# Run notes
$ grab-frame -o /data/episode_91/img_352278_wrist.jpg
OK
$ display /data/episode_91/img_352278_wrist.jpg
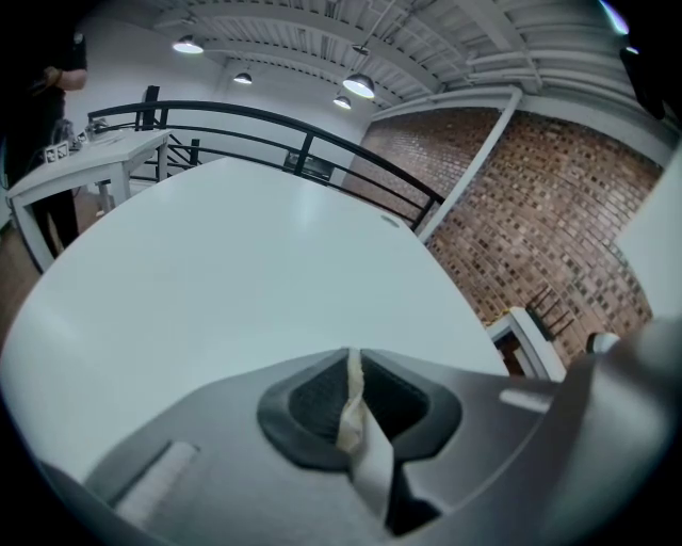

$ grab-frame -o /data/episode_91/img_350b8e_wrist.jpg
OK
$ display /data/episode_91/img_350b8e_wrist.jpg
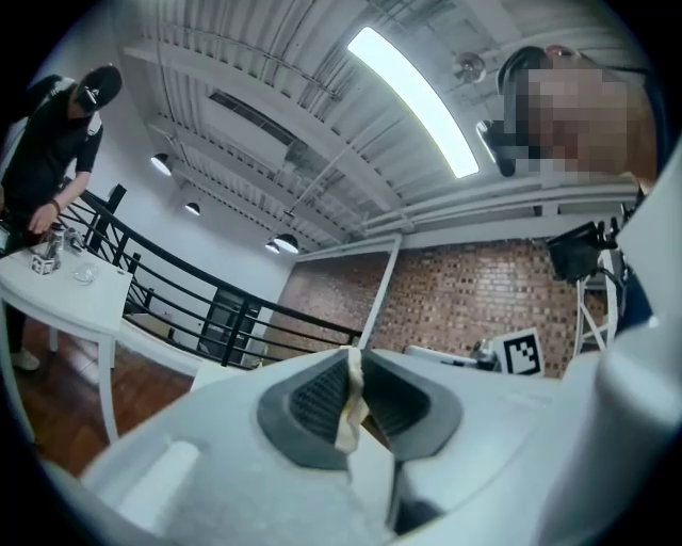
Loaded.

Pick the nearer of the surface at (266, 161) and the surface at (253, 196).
The surface at (266, 161)
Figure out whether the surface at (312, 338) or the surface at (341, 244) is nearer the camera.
The surface at (312, 338)
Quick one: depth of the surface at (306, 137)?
1.380 metres
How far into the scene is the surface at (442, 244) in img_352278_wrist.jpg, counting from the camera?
1.514 metres
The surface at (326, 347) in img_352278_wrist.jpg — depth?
0.119 metres
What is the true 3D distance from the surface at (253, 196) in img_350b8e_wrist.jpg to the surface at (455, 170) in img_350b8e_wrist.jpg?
4.298 metres
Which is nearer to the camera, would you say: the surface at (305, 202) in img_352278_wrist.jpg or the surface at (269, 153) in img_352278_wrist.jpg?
The surface at (305, 202) in img_352278_wrist.jpg
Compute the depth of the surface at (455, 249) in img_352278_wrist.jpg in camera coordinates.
1.374 metres
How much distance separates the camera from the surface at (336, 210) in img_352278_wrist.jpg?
0.341 metres
